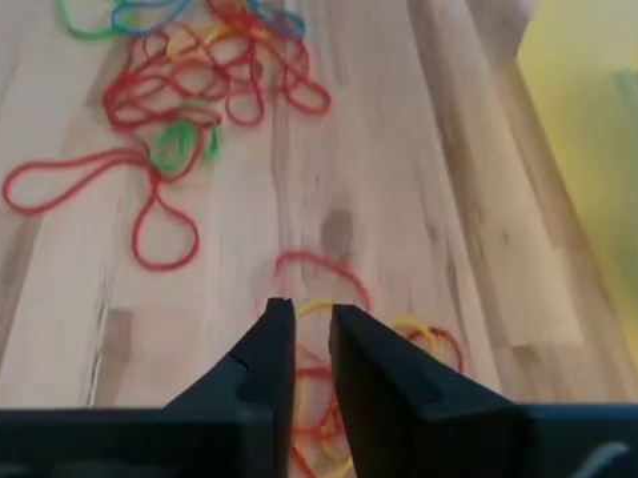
Input: how far forward must the claw go to be level with the translucent yellow bin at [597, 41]
Report lengths in inches.
Output: 5.0
Input: lateral/vertical alignment correction for the translucent yellow bin
Report lengths in inches.
Output: right 5.5; up 2.9
